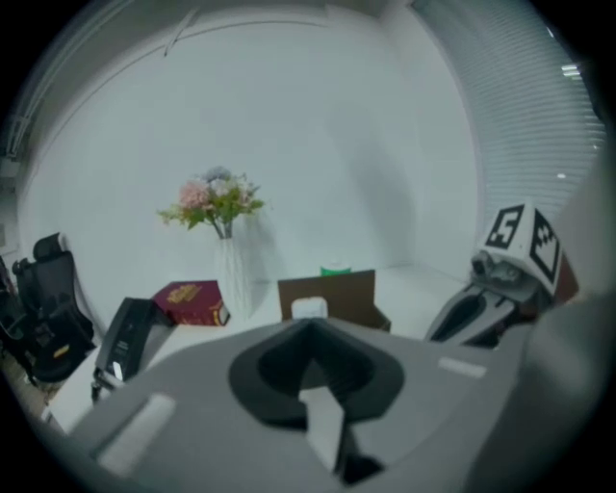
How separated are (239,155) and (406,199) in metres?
0.702

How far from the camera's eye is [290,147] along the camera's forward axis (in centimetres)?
45.2

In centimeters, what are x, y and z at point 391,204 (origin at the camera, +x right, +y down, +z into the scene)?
(34.4, -18.0, 55.6)

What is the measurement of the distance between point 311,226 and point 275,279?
245 millimetres

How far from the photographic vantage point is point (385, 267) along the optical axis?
0.618 meters

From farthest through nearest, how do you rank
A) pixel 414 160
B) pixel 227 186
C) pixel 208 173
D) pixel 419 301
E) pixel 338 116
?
pixel 414 160, pixel 338 116, pixel 419 301, pixel 208 173, pixel 227 186

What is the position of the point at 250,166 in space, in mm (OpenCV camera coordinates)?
(-206, -281, 445)

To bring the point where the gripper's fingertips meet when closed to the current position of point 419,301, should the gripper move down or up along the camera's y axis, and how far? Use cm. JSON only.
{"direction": "down", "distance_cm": 11.1}

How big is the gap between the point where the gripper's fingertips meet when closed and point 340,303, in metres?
0.121

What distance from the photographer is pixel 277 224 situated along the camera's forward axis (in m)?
0.506

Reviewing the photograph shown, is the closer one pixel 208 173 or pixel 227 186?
pixel 227 186

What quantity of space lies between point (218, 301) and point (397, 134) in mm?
914

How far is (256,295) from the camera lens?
1.462 ft

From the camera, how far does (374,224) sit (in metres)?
0.564

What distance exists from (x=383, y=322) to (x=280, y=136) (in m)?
0.606

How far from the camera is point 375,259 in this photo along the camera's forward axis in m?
0.600

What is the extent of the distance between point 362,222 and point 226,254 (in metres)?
0.484

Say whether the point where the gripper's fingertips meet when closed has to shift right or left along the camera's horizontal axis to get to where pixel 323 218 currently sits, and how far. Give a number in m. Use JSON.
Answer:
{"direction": "right", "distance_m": 0.043}

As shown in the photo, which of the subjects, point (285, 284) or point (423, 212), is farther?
point (423, 212)

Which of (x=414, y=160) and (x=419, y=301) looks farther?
(x=414, y=160)

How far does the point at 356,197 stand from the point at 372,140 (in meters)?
0.260

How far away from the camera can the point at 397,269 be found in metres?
0.591

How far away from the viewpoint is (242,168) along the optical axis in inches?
17.37

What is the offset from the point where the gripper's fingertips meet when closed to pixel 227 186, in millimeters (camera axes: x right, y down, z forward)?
(-135, -147, 86)

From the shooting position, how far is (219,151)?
41.1 cm

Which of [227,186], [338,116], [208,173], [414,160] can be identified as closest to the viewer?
[227,186]

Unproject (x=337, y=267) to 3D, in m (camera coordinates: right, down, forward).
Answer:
(0.077, 0.058, 0.406)
